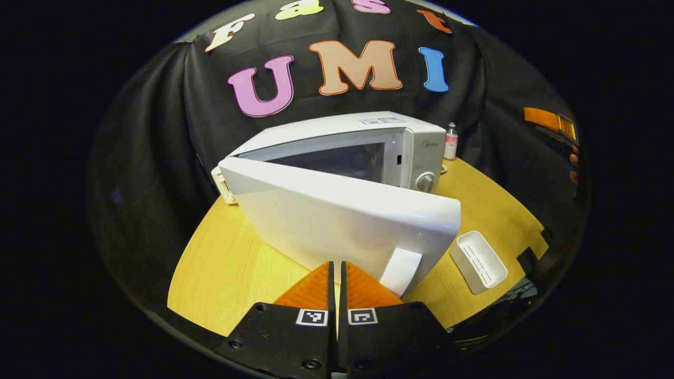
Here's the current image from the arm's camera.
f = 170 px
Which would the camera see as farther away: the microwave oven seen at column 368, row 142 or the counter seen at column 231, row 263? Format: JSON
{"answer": "counter"}
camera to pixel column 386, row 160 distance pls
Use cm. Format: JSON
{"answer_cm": 29.1}
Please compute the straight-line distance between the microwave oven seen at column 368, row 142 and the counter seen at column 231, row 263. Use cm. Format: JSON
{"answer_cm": 42.1}
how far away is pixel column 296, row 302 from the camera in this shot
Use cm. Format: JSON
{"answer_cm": 8.1}
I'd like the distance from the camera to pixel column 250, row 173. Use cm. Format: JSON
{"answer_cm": 17.8}
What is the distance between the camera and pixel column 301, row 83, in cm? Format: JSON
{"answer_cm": 50.1}
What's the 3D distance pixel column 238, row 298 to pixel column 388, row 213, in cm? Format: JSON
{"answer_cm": 34.9}
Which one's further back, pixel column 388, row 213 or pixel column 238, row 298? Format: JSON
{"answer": "pixel column 238, row 298"}
